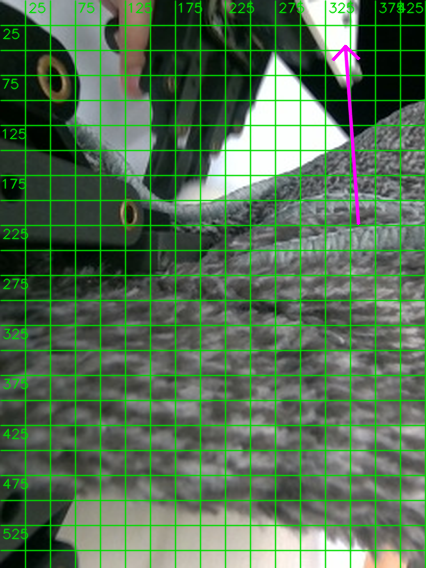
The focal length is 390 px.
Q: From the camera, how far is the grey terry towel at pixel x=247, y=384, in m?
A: 0.063 meters
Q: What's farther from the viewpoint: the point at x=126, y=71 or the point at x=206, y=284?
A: The point at x=126, y=71
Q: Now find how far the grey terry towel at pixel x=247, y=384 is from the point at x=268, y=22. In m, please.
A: 0.175 meters
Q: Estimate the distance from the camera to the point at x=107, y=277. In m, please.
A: 0.084 meters
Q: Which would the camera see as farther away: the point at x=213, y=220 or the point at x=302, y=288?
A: The point at x=213, y=220
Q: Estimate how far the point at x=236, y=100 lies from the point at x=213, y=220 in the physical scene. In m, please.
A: 0.142 meters
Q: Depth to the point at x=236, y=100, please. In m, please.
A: 0.223 meters
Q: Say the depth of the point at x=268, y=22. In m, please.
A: 0.170 meters
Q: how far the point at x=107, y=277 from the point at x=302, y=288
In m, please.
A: 0.042 meters
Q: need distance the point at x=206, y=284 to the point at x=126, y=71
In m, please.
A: 0.176 meters
